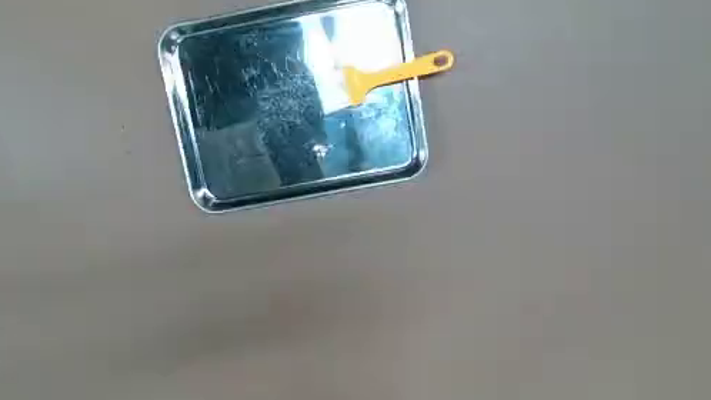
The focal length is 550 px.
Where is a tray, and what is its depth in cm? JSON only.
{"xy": [269, 130], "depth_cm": 61.4}
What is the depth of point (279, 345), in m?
0.663
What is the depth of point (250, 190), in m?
0.628
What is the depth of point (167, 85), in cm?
59.3
